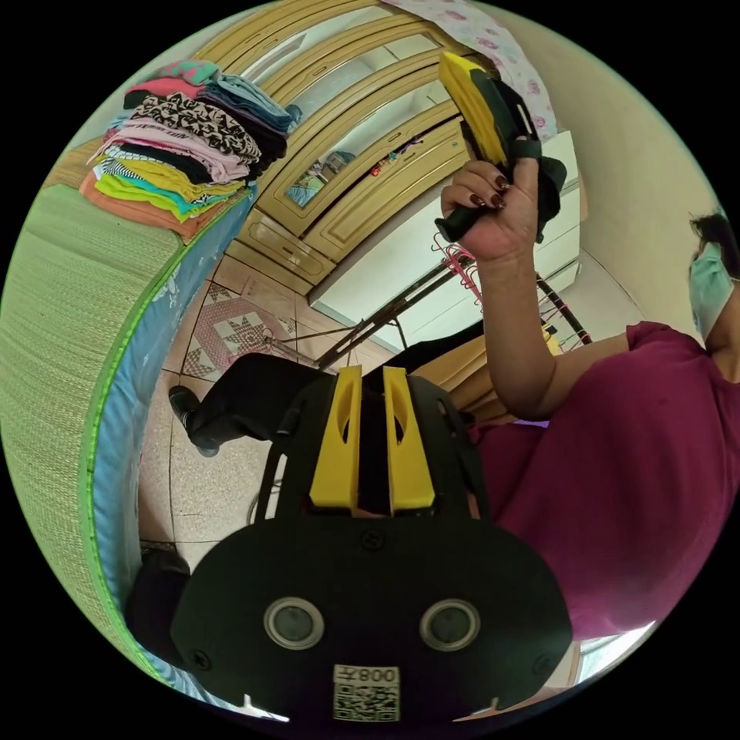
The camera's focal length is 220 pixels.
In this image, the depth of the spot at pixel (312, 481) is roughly 6.6 cm.
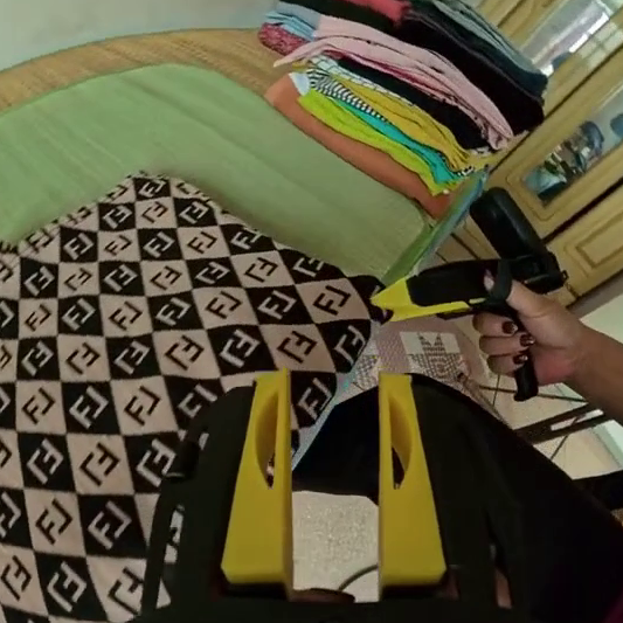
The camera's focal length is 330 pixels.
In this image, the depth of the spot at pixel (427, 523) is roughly 6.0 cm.
